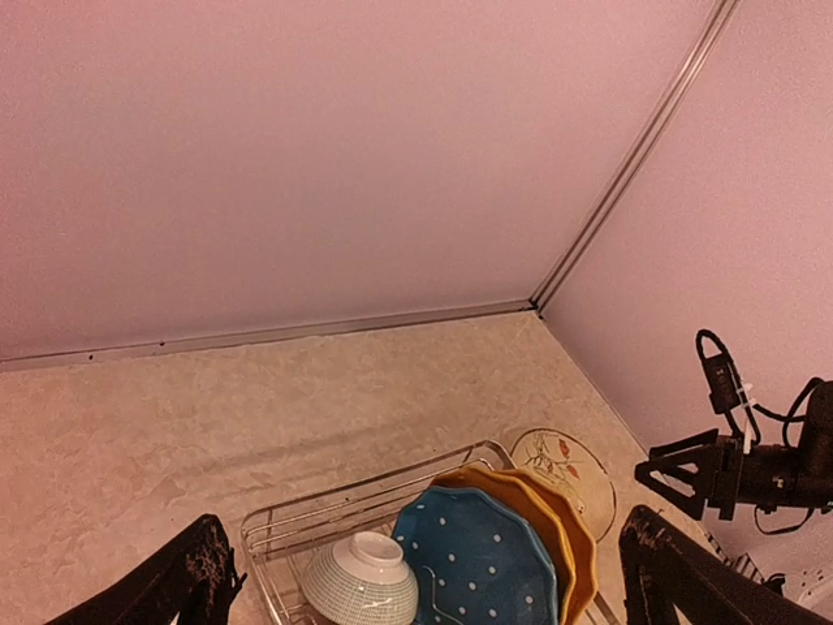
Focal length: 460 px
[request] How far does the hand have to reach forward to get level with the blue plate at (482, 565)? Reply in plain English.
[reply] The blue plate at (482, 565): 16.8 centimetres.
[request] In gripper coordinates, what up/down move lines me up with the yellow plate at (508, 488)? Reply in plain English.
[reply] Go 21.5 centimetres down.
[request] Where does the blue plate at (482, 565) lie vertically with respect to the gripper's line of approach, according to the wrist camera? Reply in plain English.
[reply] Go 27.8 centimetres down.
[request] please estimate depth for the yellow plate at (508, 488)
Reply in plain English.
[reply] It's about 37.6 centimetres away.
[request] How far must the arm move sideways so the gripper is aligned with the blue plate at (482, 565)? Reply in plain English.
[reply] Just about 5.7 centimetres to the right.
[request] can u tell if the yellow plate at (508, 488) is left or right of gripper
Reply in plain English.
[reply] From what I can see, right.
